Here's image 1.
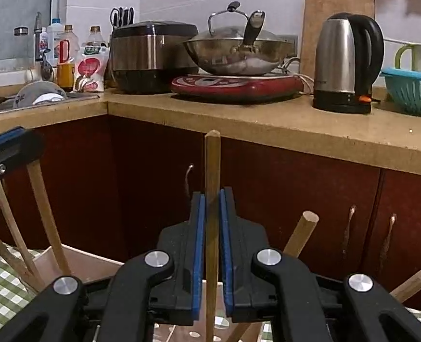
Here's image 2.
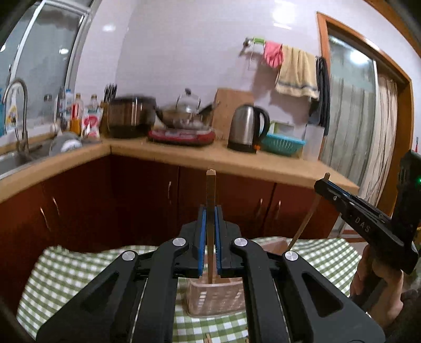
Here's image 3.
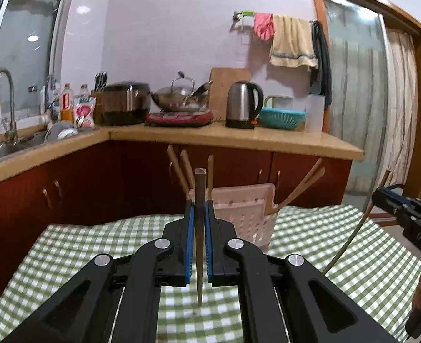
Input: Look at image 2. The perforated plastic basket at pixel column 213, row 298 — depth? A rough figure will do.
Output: 189 mm
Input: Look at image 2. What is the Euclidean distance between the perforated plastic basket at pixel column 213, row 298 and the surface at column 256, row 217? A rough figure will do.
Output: 473 mm
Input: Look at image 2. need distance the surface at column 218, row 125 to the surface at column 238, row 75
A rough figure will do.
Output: 401 mm
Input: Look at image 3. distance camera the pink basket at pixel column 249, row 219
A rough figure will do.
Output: 356 mm
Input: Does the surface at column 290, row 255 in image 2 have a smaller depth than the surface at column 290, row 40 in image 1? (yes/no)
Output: yes
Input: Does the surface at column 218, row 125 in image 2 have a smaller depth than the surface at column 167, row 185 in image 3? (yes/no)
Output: no
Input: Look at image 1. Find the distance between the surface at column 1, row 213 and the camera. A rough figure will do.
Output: 602 mm
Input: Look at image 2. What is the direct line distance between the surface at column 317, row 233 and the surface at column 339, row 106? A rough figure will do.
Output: 1268 mm
